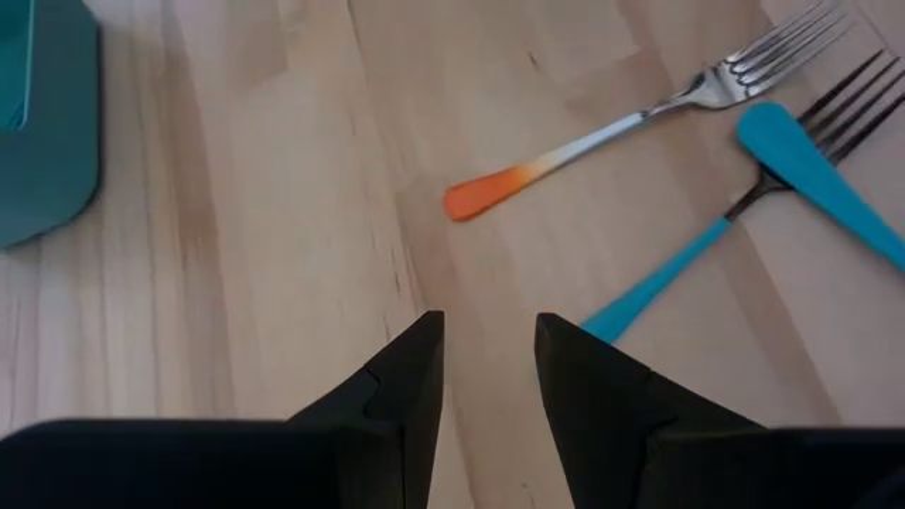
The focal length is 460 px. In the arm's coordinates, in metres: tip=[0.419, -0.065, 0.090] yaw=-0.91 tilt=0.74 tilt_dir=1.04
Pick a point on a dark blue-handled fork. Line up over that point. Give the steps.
Dark blue-handled fork: at (827, 127)
Going straight down, the gripper lands at: (551, 370)
Error right in the picture ≈ 0.116 m
Error up in the picture ≈ 0.089 m
Picture right, in the arm's axes = (cos(yaw), sin(yaw)) = (cos(-0.91), sin(-0.91)) = (0.614, -0.790)
Picture up, in the arm's axes = (-sin(yaw), cos(yaw)) = (0.790, 0.614)
Move = error right * picture right + error up * picture up = 0.116 * (0.614, -0.790) + 0.089 * (0.790, 0.614) = (0.142, -0.037) m
Target = tip + move = (0.419, -0.065) + (0.142, -0.037) = (0.561, -0.102) m
Distance to move = sqrt(0.142^2 + (-0.037)^2) = 0.147 m
Already lined up (within 0.02 m)? 0.147 >= 0.02, so no
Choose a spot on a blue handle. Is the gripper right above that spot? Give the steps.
Blue handle: at (608, 324)
Going straight down, the gripper lands at: (551, 370)
Error right in the picture ≈ 0.025 m
Error up in the picture ≈ 0.017 m
Picture right, in the arm's axes = (cos(yaw), sin(yaw)) = (cos(-0.91), sin(-0.91)) = (0.614, -0.790)
Picture up, in the arm's axes = (-sin(yaw), cos(yaw)) = (0.790, 0.614)
Move = error right * picture right + error up * picture up = 0.025 * (0.614, -0.790) + 0.017 * (0.790, 0.614) = (0.029, -0.009) m
Target = tip + move = (0.419, -0.065) + (0.029, -0.009) = (0.448, -0.074) m
Distance to move = sqrt(0.029^2 + (-0.009)^2) = 0.030 m
Lined up (within 0.02 m)? 0.030 >= 0.02, so no
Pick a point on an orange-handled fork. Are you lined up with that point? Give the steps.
Orange-handled fork: at (758, 65)
Going straight down, the gripper lands at: (551, 370)
Error right in the picture ≈ 0.097 m
Error up in the picture ≈ 0.121 m
Picture right, in the arm's axes = (cos(yaw), sin(yaw)) = (cos(-0.91), sin(-0.91)) = (0.614, -0.790)
Picture up, in the arm's axes = (-sin(yaw), cos(yaw)) = (0.790, 0.614)
Move = error right * picture right + error up * picture up = 0.097 * (0.614, -0.790) + 0.121 * (0.790, 0.614) = (0.155, -0.002) m
Target = tip + move = (0.419, -0.065) + (0.155, -0.002) = (0.574, -0.067) m
Distance to move = sqrt(0.155^2 + (-0.002)^2) = 0.155 m
Lined up (within 0.02 m)? 0.155 >= 0.02, so no
